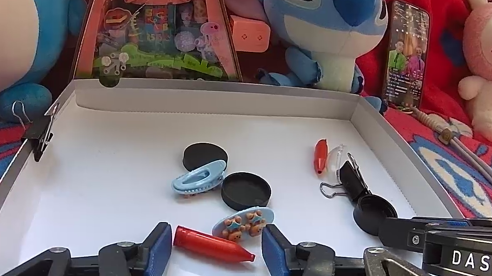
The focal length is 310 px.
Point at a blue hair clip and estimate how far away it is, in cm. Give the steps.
Pixel: (198, 179)
Endpoints: (175, 191), (225, 169)
Size in the image = sqrt((225 - 175)**2 + (191 - 169)**2) = 55 px
Real size ~ 3.6 cm
Distance from the camera = focal length * real size / size in the image = 310 * 3.6 / 55 = 20.3 cm
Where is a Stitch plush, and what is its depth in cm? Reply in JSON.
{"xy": [329, 19], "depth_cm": 25.8}
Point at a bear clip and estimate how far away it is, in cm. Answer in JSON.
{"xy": [243, 222], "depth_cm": 17.3}
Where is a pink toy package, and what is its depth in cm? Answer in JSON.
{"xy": [158, 2], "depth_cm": 25.7}
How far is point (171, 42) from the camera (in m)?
0.28
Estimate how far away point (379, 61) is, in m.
0.39
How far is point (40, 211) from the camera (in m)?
0.17
